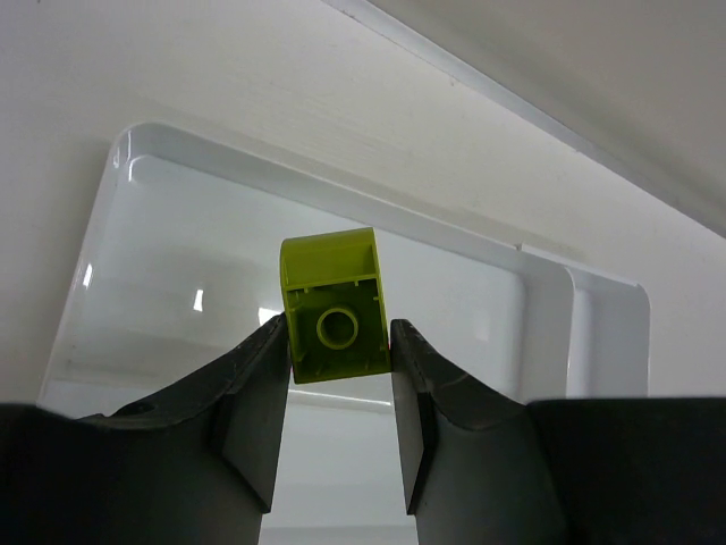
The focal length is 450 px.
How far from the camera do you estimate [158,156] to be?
0.654ft

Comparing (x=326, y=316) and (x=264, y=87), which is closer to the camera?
(x=326, y=316)

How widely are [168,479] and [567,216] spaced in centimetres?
34.7

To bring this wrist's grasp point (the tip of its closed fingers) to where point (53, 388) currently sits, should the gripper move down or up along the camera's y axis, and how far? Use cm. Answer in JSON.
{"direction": "down", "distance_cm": 2.8}

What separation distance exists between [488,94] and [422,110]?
63 millimetres

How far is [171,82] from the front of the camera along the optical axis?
20.8 cm

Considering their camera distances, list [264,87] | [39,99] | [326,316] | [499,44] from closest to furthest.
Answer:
1. [326,316]
2. [39,99]
3. [264,87]
4. [499,44]

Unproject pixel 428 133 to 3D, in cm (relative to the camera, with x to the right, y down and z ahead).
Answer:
(4.0, -9.2, 28.1)

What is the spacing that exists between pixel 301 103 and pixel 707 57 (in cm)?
25.2

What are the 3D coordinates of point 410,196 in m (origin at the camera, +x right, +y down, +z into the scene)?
(0.027, -0.049, 0.268)

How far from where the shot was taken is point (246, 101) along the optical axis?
0.738 ft

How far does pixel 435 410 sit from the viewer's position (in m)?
0.074

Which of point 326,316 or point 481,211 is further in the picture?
point 481,211

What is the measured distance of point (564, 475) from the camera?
0.033 meters

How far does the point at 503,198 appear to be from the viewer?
30.8cm

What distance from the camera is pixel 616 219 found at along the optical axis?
1.221 feet

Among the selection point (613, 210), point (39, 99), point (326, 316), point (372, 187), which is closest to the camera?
point (326, 316)

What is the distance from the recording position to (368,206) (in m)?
0.227

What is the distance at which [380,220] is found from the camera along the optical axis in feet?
0.796

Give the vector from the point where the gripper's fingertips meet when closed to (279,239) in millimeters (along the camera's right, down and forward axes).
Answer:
(-38, -36, 76)

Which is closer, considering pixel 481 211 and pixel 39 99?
pixel 39 99

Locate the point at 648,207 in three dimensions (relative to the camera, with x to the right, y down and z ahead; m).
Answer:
(0.257, -0.065, 0.399)

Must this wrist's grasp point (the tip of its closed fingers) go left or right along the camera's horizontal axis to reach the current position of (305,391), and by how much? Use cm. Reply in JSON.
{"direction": "left", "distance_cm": 2.4}

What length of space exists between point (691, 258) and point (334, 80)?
39.3 centimetres

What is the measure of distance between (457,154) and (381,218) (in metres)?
0.089

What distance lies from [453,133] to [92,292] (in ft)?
0.743

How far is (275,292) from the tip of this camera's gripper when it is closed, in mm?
83
